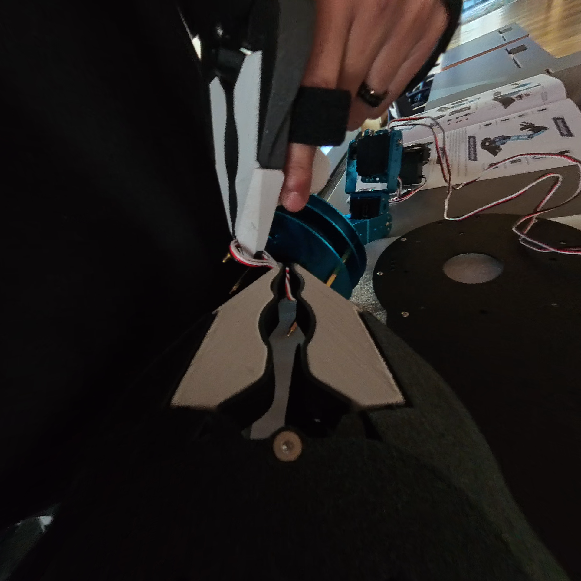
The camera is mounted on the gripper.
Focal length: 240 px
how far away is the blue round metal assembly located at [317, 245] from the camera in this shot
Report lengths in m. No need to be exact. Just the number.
0.17
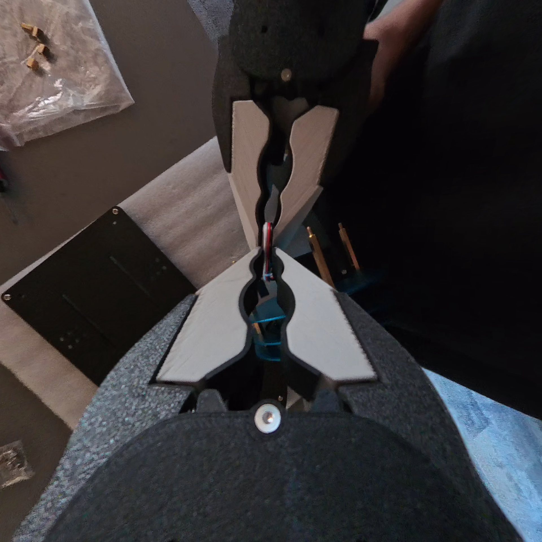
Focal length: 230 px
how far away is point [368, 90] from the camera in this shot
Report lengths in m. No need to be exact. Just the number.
0.12
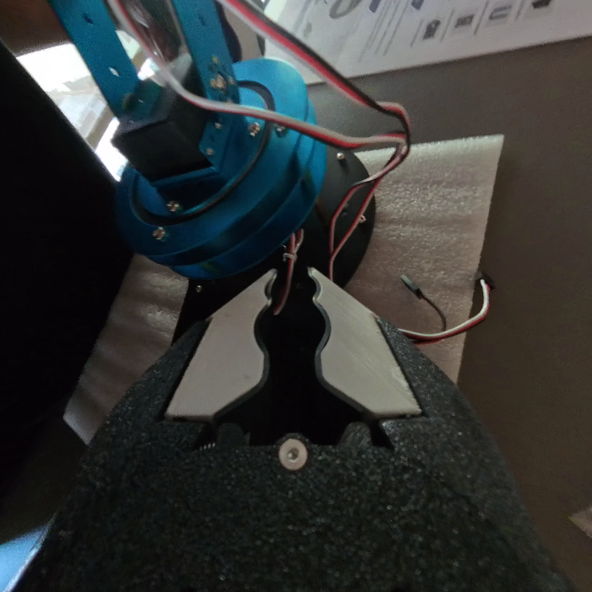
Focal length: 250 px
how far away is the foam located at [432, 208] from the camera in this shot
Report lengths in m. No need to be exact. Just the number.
0.14
